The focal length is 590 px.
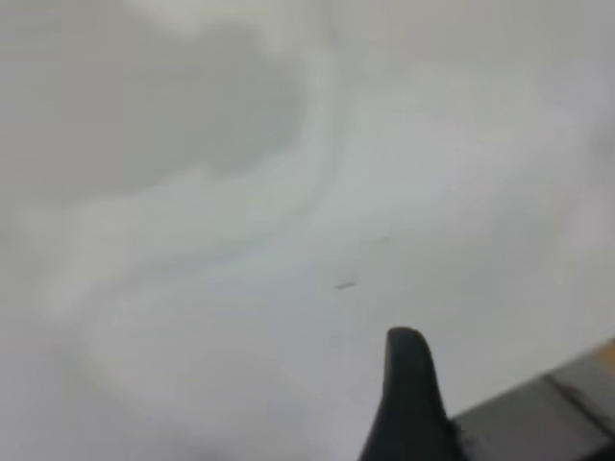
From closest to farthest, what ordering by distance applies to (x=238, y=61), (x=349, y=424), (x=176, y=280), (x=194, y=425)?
(x=238, y=61) < (x=176, y=280) < (x=194, y=425) < (x=349, y=424)

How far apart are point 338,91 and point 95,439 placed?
0.652ft

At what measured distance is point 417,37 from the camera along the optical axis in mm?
251

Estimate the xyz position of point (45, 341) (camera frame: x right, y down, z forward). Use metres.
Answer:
(-0.113, 0.044, 0.250)

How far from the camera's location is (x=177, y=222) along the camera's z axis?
247mm

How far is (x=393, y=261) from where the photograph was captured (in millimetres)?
303

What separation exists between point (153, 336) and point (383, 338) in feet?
0.414

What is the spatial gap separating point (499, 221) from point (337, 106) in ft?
0.401

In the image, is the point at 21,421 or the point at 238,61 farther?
the point at 21,421

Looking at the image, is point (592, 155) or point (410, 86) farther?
point (592, 155)

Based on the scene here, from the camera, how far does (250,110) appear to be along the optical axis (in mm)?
237

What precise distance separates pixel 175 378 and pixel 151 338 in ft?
0.093

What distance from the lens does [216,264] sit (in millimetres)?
264

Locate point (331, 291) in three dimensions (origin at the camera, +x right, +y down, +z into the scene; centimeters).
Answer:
(0.9, 2.7, 29.6)

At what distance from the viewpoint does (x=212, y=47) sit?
0.220 meters

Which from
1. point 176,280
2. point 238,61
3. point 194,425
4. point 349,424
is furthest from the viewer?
point 349,424

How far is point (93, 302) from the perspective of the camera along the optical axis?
0.250m

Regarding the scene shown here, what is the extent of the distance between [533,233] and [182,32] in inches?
8.70

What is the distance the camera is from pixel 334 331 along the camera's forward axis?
310 mm

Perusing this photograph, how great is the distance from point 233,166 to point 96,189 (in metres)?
0.054

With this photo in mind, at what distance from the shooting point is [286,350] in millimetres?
303

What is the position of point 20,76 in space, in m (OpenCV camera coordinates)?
(-0.099, -0.054, 0.200)

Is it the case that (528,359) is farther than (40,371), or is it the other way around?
(528,359)
